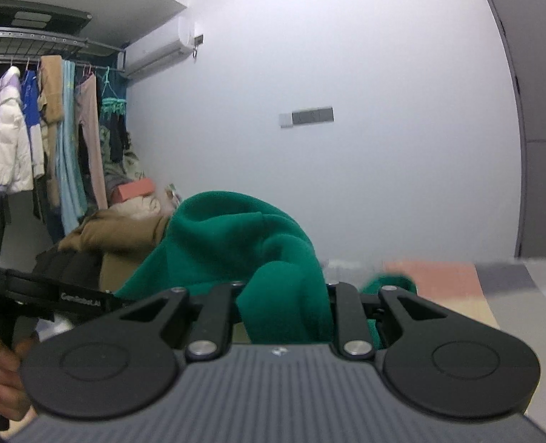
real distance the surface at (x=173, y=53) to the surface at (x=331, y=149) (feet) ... 4.7
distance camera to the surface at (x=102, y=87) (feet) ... 4.7
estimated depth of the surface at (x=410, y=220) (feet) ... 4.9
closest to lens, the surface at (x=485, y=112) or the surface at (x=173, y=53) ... surface at (x=485, y=112)
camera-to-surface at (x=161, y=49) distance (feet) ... 5.3
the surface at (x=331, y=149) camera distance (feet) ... 5.1
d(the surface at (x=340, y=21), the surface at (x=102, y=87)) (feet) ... 5.6
